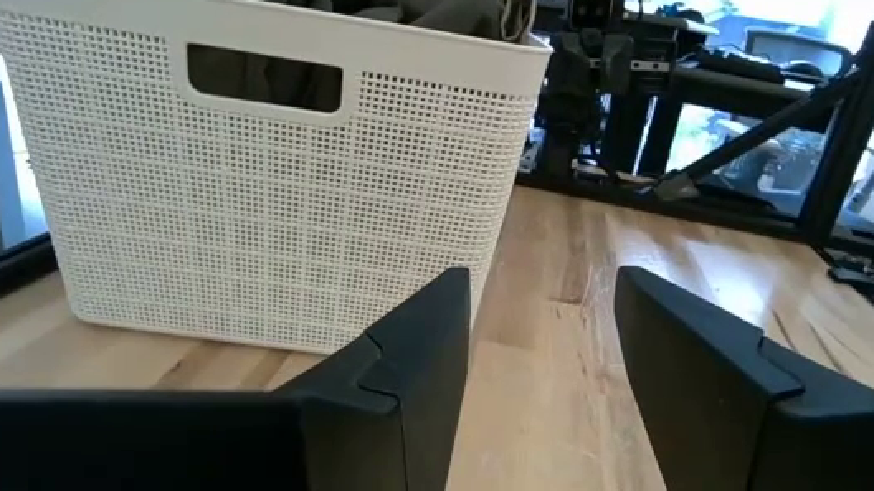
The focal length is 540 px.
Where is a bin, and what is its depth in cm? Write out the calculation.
Pixel: (197, 210)
Edges: (24, 135), (505, 215)
Span in pixels = √((505 − 24)² + (215 − 135)²) = 488 px
True span ≈ 26.4 cm
Depth = focal length × true span ÷ span in pixels = 540 × 26.4 ÷ 488 = 29.2 cm
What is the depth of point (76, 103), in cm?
27.6
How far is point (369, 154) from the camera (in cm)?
28.2
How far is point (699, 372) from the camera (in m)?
0.069
